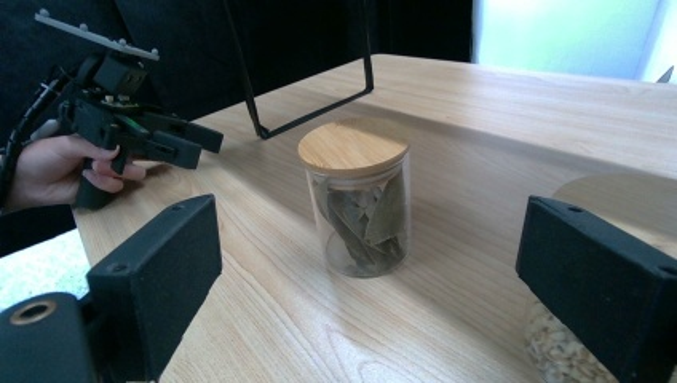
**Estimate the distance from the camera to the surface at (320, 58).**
62.4 inches

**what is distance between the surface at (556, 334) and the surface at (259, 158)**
12.8 inches

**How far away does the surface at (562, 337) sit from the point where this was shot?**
5.7 inches

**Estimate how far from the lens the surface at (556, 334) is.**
5.8 inches

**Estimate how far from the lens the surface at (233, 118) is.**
20.4 inches

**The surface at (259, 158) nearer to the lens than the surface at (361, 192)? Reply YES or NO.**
NO

